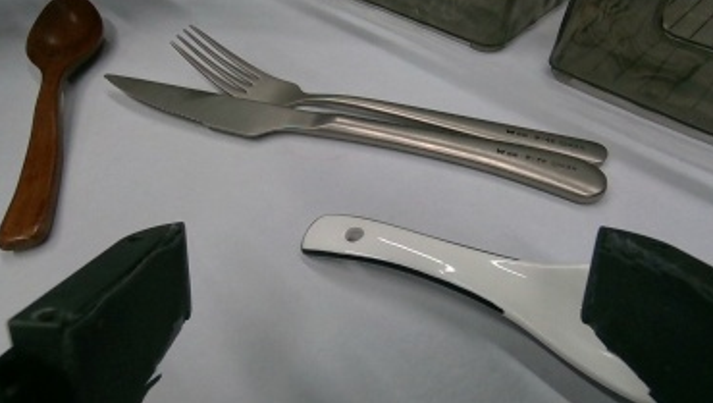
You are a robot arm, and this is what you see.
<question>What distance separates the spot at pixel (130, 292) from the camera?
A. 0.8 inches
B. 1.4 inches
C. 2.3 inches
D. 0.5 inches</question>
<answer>C</answer>
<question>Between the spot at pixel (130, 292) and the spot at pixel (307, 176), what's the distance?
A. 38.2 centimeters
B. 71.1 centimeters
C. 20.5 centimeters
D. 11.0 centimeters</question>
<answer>D</answer>
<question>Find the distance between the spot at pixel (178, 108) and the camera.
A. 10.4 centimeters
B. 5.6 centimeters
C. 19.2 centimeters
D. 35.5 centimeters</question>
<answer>C</answer>
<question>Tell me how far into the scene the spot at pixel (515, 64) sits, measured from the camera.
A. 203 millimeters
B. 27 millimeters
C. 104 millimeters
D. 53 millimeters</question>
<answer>A</answer>
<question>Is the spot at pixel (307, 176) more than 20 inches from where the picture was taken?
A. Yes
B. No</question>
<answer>B</answer>
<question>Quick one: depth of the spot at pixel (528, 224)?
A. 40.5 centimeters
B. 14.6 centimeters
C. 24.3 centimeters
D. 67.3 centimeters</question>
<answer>B</answer>
